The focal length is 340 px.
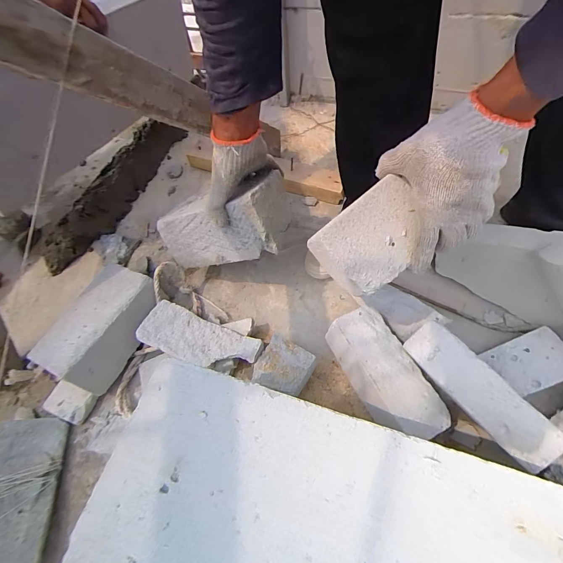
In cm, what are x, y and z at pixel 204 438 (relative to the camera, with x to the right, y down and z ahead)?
(-7.3, 15.0, 32.0)

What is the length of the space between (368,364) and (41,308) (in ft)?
2.165

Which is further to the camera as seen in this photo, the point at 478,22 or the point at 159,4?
the point at 159,4

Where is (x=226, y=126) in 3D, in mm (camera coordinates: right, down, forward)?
(-70, -197, 427)

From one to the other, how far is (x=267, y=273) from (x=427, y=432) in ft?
1.250

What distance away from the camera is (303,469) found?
29.8 cm

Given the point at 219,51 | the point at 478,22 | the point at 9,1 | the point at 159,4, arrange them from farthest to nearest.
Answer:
the point at 159,4
the point at 478,22
the point at 219,51
the point at 9,1

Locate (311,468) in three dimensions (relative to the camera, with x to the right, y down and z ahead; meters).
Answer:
(0.027, 0.166, 0.298)

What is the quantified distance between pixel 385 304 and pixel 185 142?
66.4cm

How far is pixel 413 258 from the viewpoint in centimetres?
38.8

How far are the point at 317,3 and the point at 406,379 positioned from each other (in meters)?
0.779

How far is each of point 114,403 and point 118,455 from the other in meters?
0.280

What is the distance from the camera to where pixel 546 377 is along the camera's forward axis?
47.4cm

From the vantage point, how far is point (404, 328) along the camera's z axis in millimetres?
541

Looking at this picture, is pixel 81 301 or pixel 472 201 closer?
pixel 472 201

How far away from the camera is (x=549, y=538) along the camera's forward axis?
25.8 cm

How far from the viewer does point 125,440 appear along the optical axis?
32.6cm

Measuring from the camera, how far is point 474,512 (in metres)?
0.271

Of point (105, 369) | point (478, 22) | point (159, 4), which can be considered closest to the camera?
point (105, 369)

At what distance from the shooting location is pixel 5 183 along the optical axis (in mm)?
576

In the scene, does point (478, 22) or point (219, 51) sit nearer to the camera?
point (219, 51)

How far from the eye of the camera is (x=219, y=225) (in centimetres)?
50.5

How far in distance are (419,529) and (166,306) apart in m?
0.464
